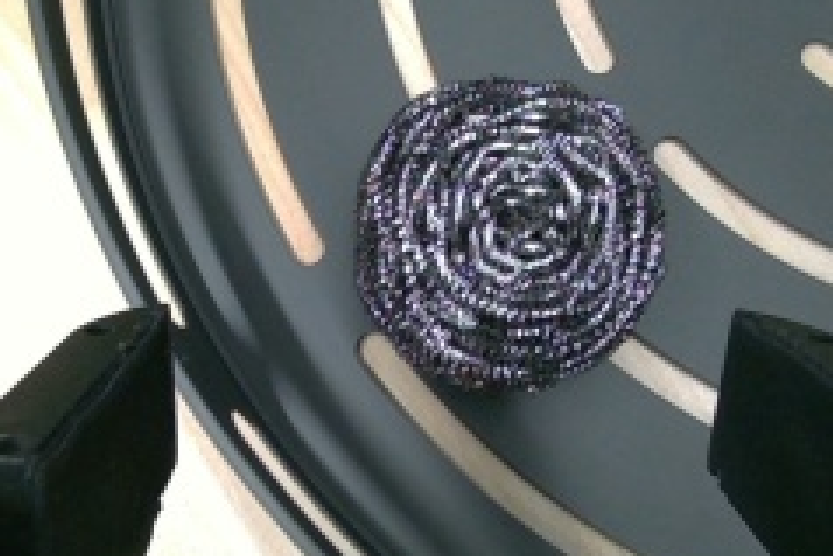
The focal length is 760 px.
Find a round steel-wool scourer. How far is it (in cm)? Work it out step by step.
Location: (512, 236)
Edges: (358, 234), (663, 234)
Size in pixels = 663 − 358 = 305 px
Physical size ≈ 5.6 cm
Depth = focal length × physical size / size in pixels = 760 × 5.6 / 305 = 14.0 cm
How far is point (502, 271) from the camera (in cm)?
13.6
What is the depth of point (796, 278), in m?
0.171
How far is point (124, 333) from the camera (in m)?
0.088
